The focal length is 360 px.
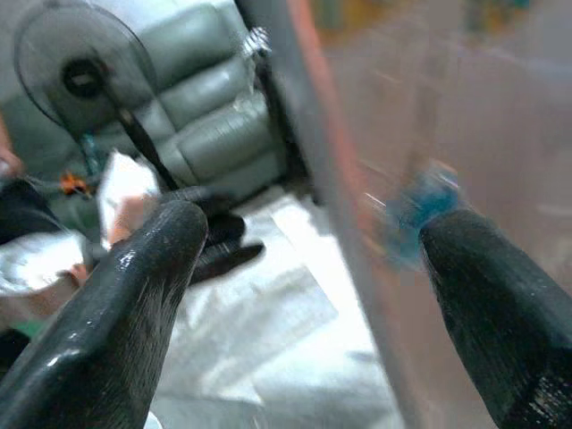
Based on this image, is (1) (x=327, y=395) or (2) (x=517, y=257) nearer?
(2) (x=517, y=257)

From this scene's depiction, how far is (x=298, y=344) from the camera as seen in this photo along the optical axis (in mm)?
1022

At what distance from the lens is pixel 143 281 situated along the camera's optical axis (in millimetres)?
66

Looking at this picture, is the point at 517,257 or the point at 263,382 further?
the point at 263,382

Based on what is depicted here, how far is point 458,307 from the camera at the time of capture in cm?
8.2

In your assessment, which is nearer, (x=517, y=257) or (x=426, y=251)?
(x=517, y=257)

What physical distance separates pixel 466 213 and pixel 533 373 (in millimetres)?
40

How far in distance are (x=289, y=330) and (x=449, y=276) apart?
103.9 centimetres

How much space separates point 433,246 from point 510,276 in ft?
0.083

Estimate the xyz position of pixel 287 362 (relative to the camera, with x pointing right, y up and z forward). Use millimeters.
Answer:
(10, -419, 995)

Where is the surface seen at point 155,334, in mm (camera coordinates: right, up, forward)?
(-26, -25, 72)

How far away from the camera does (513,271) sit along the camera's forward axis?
6.7 cm

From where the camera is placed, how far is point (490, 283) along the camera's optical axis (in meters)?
0.069

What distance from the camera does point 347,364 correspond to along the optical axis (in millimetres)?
935

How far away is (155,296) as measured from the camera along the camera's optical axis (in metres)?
0.071

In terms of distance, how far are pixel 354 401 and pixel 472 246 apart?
0.924 meters

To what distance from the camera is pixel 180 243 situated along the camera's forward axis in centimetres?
8.5
